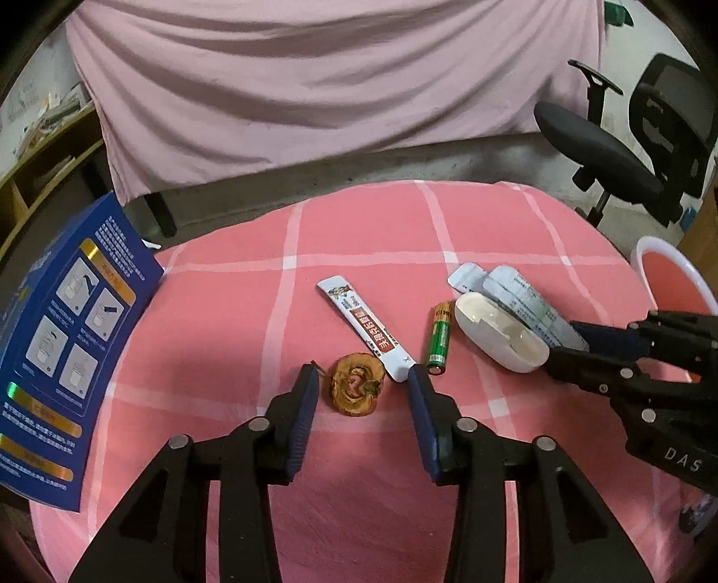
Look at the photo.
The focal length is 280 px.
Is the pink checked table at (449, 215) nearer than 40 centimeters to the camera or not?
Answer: yep
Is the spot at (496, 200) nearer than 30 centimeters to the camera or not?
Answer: yep
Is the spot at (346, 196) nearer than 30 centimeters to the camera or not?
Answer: yep
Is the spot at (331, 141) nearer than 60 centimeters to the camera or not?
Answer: nope
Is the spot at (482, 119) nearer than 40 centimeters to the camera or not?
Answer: nope
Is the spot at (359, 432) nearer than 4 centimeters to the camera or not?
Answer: nope
